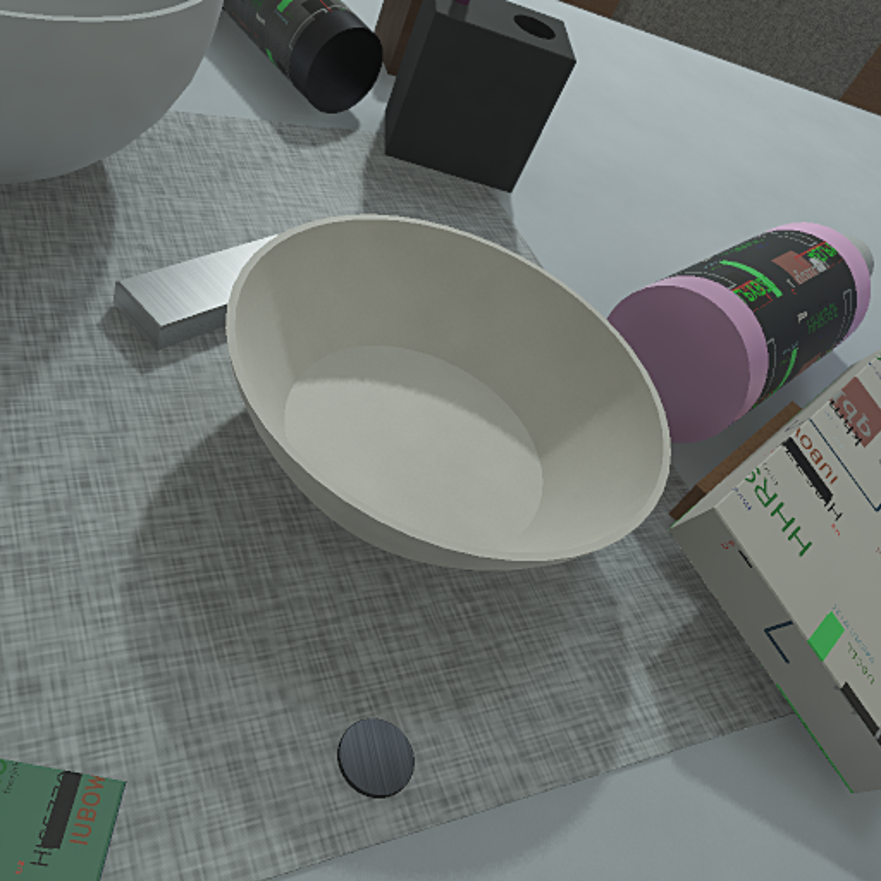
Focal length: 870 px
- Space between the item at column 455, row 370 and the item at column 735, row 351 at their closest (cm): 2.6
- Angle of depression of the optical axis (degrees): 43
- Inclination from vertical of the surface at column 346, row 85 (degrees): 0
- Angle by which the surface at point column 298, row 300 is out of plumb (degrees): 33
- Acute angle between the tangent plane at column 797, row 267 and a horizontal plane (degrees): 4
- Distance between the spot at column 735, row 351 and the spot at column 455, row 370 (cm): 9.9
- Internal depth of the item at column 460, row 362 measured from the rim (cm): 3.8
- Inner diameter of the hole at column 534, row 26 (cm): 2.1
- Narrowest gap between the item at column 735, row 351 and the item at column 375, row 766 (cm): 17.1
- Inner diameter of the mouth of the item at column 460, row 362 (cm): 13.8
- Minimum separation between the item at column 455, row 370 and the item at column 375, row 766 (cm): 4.3
